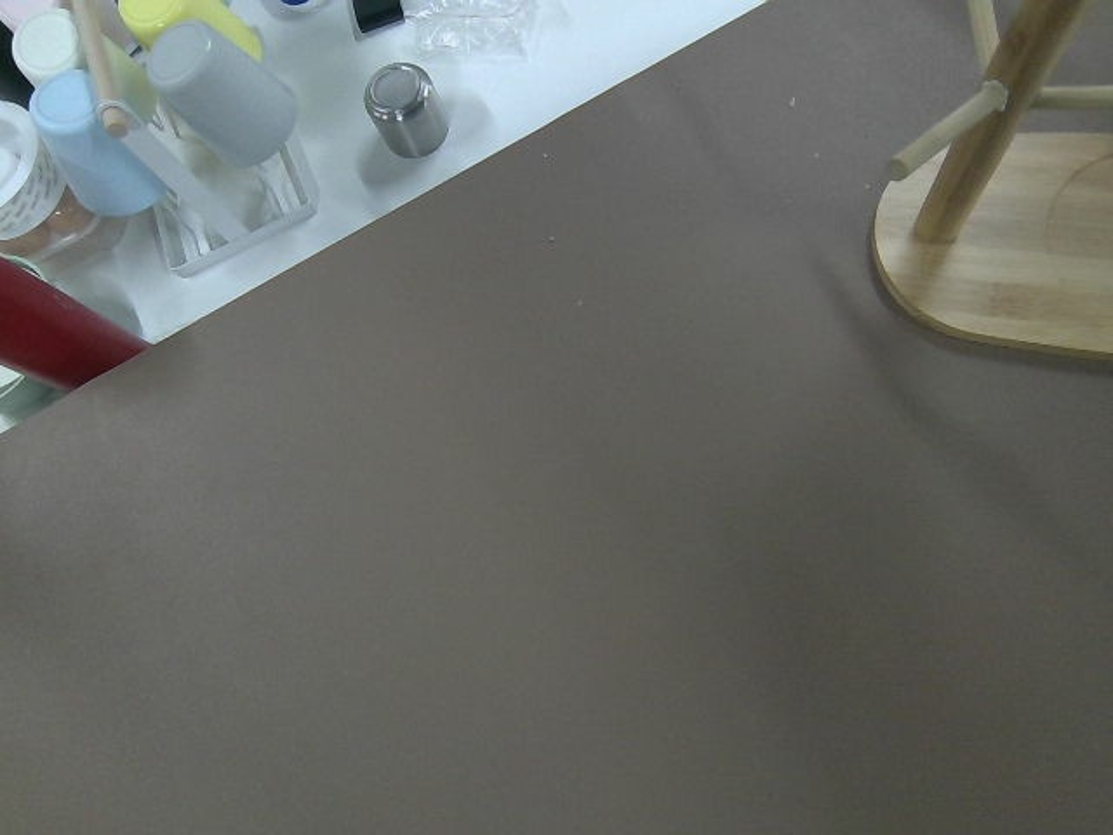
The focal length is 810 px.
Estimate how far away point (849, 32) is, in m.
0.52
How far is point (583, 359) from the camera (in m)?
0.49
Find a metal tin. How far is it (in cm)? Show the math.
Pixel: (404, 105)
Edge pixels: (376, 125), (436, 95)
Apparent size = sqrt((436 - 376)^2 + (125 - 95)^2) = 67 px
Real size: about 5.3 cm
Depth = focal length * real size / apparent size = 810 * 5.3 / 67 = 64.1 cm
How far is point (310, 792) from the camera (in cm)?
44.4
